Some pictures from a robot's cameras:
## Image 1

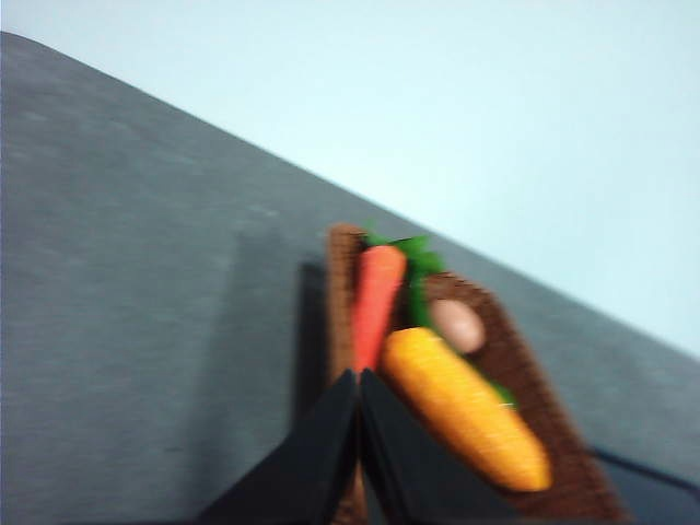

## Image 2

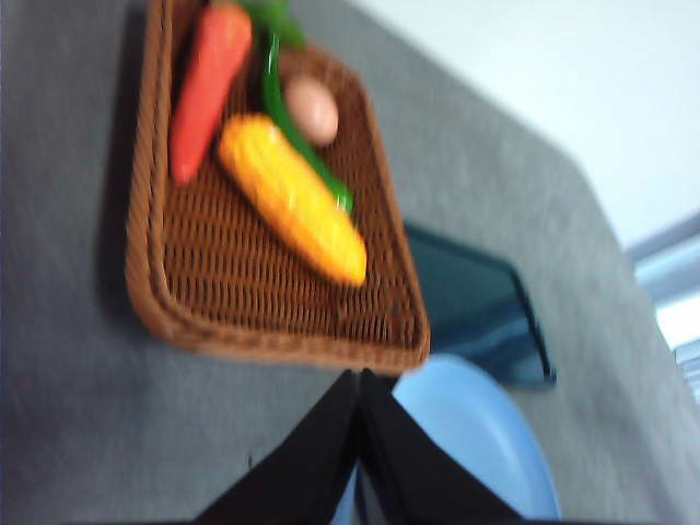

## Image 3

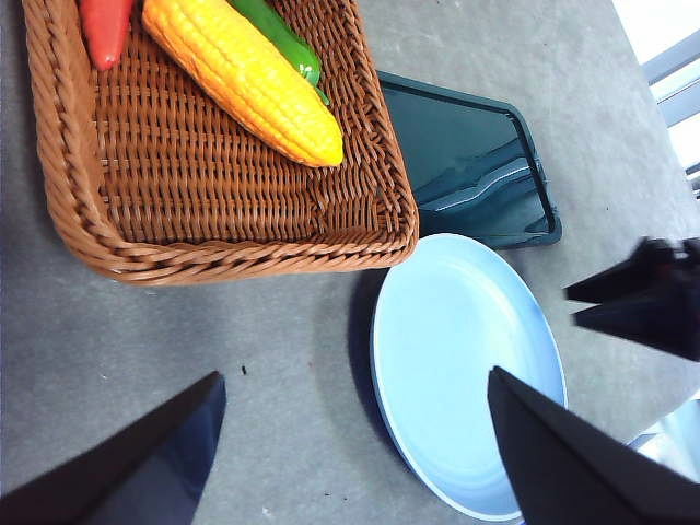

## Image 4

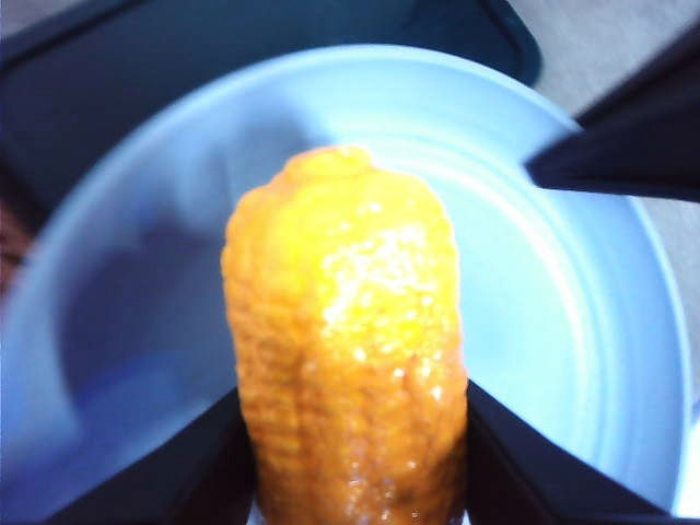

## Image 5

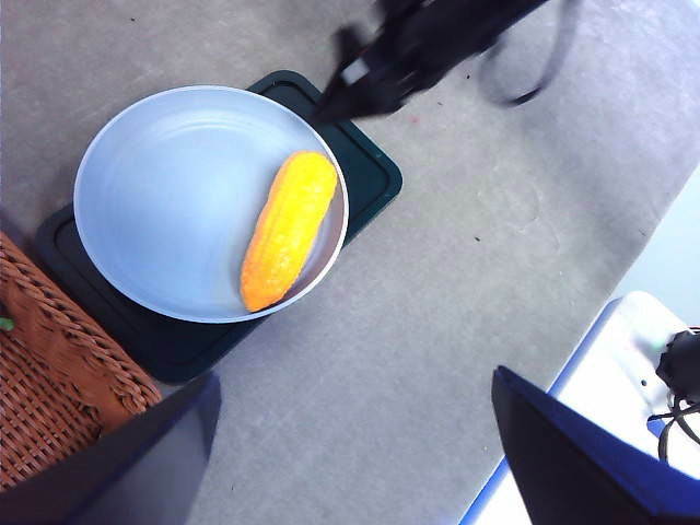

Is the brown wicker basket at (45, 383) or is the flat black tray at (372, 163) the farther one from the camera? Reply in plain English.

the flat black tray

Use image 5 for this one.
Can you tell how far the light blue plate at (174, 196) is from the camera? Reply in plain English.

About 40.0cm from the camera.

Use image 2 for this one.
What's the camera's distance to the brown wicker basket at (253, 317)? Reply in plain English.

31.0cm.

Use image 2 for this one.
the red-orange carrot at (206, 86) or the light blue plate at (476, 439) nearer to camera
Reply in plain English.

The red-orange carrot is closest.

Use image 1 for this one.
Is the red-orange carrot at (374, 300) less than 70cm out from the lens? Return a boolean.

True

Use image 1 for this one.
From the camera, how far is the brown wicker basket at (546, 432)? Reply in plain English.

About 36.9cm from the camera.

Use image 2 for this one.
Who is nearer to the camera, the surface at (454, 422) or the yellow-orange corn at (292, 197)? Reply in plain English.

Pretty sure it's the yellow-orange corn at (292, 197).

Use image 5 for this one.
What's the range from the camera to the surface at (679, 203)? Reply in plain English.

Its depth is about 53.8cm.

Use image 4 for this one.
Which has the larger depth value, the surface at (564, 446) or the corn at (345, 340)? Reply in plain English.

The surface at (564, 446) is the more distant one.

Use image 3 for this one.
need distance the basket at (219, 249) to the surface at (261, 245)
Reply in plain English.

It's about 2.2cm.

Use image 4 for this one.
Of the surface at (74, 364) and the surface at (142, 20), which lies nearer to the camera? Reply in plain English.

The surface at (74, 364) is the nearer one.

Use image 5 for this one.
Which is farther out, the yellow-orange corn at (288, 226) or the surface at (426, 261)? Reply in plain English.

The surface at (426, 261) is more distant.

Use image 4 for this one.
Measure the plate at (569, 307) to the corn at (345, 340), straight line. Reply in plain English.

Approximately 14.1cm.

